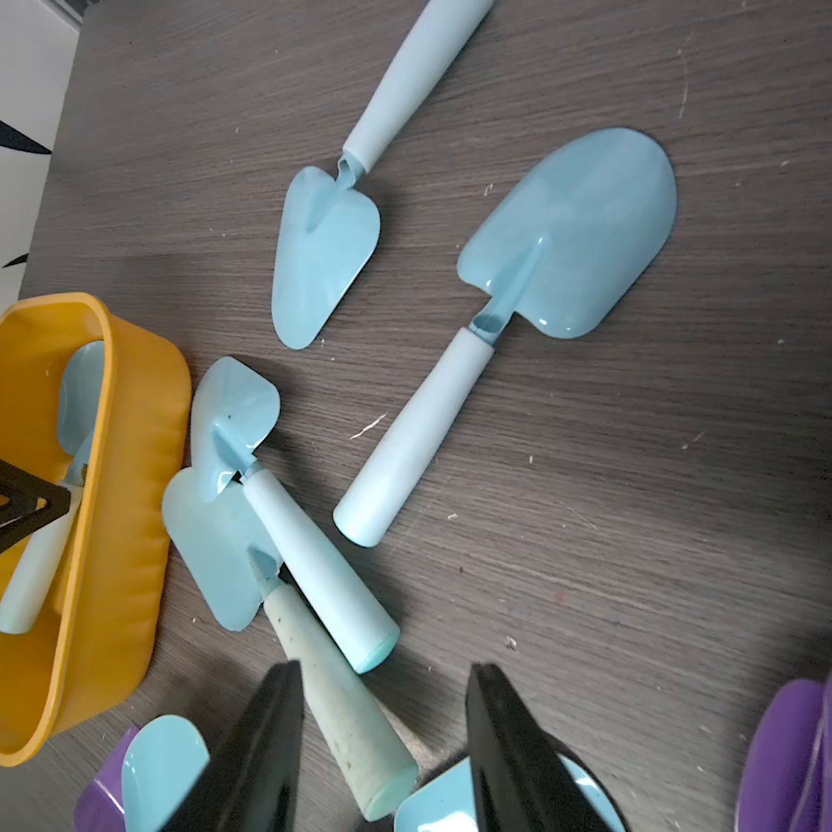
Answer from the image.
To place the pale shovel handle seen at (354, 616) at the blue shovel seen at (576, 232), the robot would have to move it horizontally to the right in the image.
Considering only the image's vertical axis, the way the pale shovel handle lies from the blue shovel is down.
